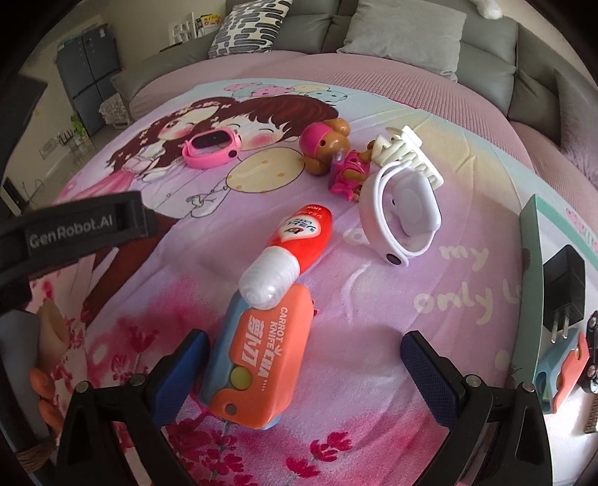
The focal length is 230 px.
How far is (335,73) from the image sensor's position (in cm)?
35.9

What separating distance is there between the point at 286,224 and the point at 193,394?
0.336 feet

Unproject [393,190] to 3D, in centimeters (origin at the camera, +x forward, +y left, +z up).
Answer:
(14.2, -6.1, 5.0)

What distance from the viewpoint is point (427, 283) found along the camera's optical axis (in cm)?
12.4

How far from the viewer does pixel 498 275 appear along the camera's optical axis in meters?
0.120

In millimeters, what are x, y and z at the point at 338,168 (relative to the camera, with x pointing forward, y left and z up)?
(142, -24, 63)

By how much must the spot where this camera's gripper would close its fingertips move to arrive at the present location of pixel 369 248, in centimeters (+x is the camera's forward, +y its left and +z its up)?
(0.8, -3.9, 4.6)

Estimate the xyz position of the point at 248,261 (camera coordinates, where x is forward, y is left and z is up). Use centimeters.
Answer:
(13.5, 3.3, 0.2)

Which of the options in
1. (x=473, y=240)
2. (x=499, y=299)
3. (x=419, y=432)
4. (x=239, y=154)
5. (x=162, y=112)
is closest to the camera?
(x=419, y=432)

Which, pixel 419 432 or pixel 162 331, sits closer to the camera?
pixel 419 432

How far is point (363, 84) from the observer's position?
1.057 feet

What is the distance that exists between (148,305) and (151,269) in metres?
0.027

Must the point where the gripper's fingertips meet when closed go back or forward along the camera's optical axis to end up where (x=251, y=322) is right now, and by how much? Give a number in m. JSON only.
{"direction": "back", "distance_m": 0.031}

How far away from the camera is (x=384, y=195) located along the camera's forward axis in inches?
6.28

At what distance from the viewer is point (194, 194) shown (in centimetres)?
17.0

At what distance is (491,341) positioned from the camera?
0.100m

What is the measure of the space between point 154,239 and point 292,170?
123 mm

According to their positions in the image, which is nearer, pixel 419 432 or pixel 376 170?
pixel 419 432

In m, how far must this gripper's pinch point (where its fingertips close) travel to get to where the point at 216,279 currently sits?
0.059

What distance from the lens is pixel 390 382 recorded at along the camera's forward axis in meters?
0.098

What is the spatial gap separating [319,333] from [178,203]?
0.150 metres

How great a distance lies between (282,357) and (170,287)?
8.8 centimetres

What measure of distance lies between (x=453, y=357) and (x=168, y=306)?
169 mm

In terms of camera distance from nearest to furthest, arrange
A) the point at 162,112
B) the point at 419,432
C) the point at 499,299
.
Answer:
the point at 419,432, the point at 499,299, the point at 162,112

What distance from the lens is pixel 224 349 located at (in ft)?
0.305

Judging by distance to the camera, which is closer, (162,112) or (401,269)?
(401,269)

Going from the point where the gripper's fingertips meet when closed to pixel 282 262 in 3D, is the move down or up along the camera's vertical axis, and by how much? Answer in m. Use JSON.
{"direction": "up", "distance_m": 0.037}
